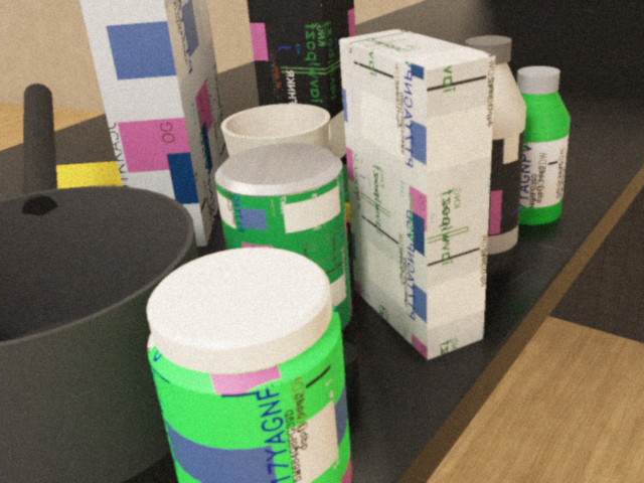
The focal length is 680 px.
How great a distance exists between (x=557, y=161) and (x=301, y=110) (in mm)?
199

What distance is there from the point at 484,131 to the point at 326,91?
266 mm

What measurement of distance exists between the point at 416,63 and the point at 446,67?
0.048 feet

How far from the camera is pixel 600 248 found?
6.030ft

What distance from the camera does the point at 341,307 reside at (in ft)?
1.37

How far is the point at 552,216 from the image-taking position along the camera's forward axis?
1.767 feet

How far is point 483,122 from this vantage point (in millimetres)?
345

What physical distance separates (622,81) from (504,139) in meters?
0.49

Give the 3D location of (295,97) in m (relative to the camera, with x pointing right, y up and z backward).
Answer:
(-0.024, 0.129, -0.606)

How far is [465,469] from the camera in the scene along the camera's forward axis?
1533mm

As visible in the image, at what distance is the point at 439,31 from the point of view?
3.964ft

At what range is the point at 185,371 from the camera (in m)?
0.26

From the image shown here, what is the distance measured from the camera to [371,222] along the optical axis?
1.368 ft

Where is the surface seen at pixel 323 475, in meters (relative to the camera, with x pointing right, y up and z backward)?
(0.001, -0.098, -0.284)

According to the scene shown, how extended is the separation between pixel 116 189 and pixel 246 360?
21.3 centimetres

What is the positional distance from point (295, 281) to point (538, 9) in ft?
4.01

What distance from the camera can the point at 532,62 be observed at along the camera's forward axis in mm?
972

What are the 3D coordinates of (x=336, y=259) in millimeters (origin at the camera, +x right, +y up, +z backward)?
(9, -10, -400)
